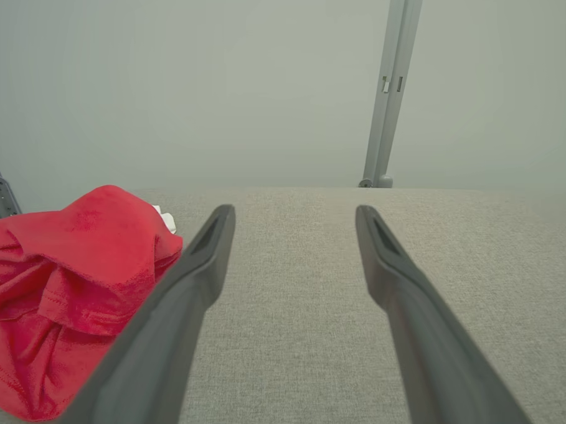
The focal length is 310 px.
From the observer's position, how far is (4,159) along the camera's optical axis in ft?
2.472

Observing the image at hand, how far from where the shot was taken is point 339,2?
1.969 feet

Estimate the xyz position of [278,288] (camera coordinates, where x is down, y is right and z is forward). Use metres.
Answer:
(0.075, -0.004, 0.301)

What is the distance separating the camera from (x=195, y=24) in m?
0.613

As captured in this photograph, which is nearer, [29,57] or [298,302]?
[298,302]

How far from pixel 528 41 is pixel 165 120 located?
86.0 centimetres

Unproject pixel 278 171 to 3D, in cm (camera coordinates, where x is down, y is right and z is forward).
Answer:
(-10.8, -1.0, 79.6)

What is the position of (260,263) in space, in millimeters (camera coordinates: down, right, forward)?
(56, -24, 329)

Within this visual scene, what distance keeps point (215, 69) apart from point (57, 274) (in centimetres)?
56.4

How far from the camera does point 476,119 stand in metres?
0.746

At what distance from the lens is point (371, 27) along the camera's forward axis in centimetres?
62.7

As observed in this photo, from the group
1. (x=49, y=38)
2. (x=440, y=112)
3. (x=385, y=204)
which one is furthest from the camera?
(x=440, y=112)

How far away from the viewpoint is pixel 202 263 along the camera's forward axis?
0.260ft

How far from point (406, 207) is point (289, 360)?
0.293 m

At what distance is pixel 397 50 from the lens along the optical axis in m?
0.662

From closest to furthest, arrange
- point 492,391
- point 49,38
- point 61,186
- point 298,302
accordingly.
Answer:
point 492,391, point 298,302, point 49,38, point 61,186

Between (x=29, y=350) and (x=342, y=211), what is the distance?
1.166ft

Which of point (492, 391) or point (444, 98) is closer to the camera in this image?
point (492, 391)

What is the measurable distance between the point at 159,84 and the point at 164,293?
0.720 metres

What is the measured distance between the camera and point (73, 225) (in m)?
0.283

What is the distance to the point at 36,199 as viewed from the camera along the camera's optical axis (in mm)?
818

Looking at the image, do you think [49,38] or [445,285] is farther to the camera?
[49,38]

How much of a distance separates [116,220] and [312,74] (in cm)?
54.9
